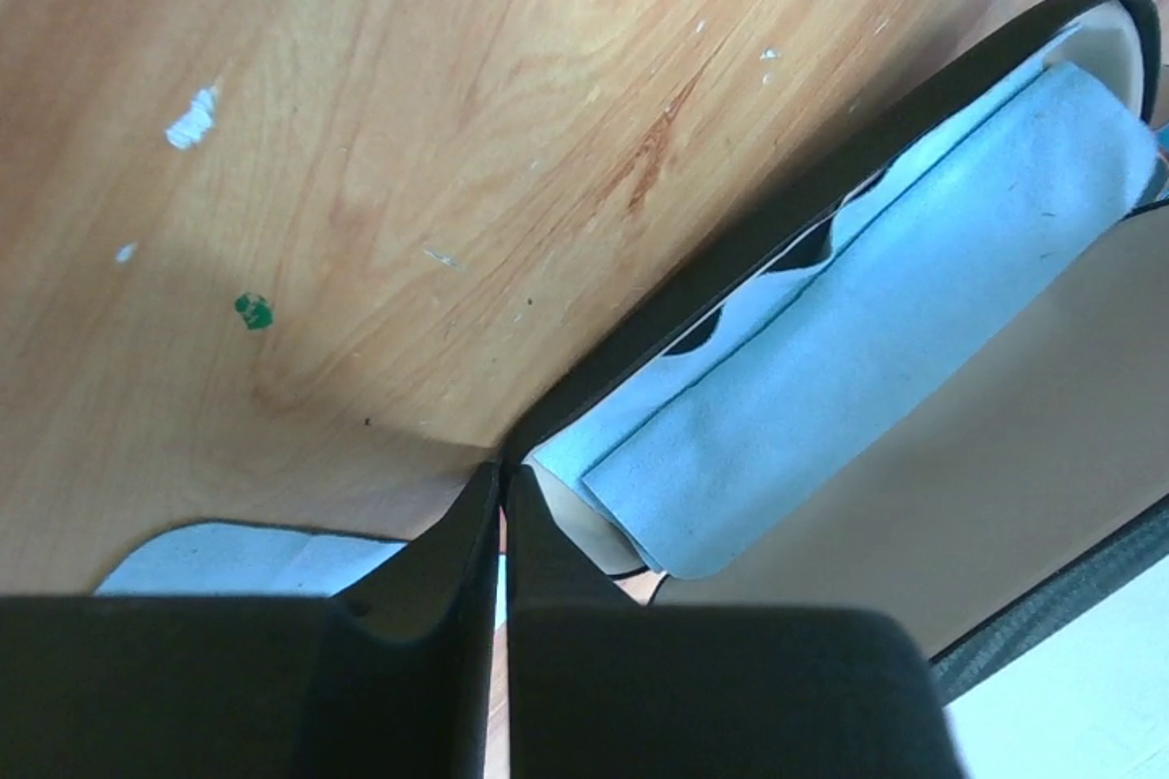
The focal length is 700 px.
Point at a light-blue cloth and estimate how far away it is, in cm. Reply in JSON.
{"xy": [981, 234], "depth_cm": 14.7}
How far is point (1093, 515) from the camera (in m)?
0.117
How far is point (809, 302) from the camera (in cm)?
15.0
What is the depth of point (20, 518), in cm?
8.4
